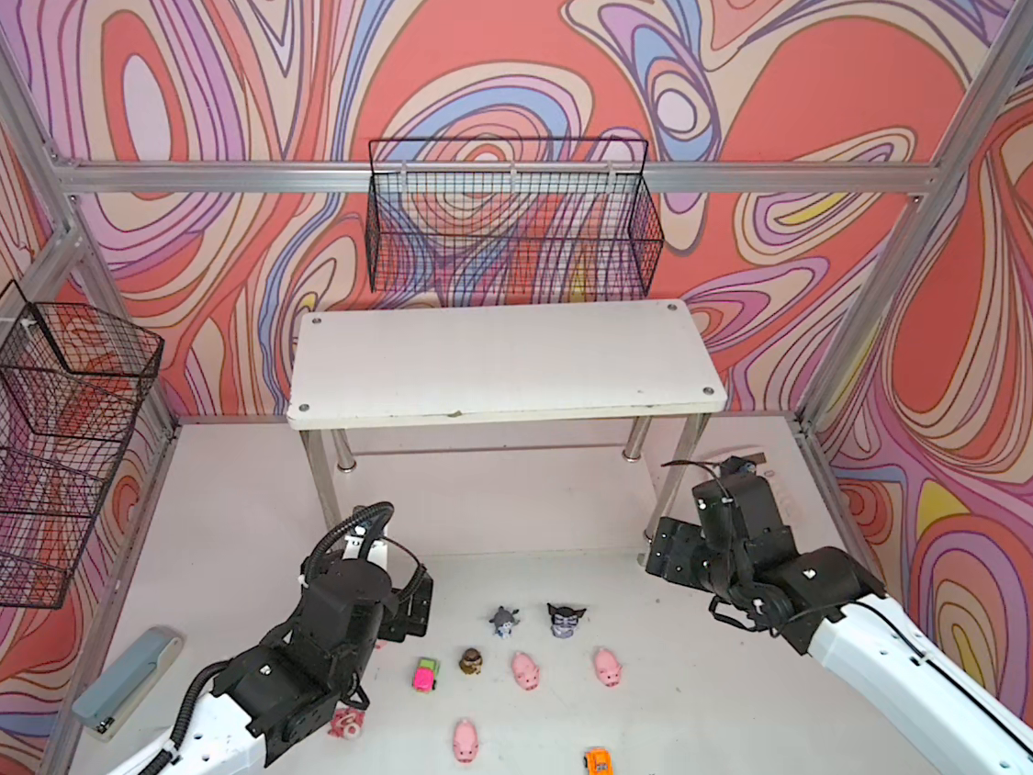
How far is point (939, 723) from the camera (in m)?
0.458
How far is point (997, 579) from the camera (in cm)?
83.5
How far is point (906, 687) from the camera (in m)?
0.476
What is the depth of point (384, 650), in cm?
93.6
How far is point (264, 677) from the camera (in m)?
0.554
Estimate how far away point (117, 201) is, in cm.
94.9
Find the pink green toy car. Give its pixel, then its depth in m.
(424, 674), 0.898 m
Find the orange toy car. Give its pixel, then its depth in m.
(597, 761), 0.824 m
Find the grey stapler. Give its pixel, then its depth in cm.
(133, 675), 87.0 cm
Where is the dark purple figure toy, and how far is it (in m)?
(564, 619), 0.918 m
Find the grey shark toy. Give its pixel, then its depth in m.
(503, 621), 0.937 m
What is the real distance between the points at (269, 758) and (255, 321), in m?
0.767
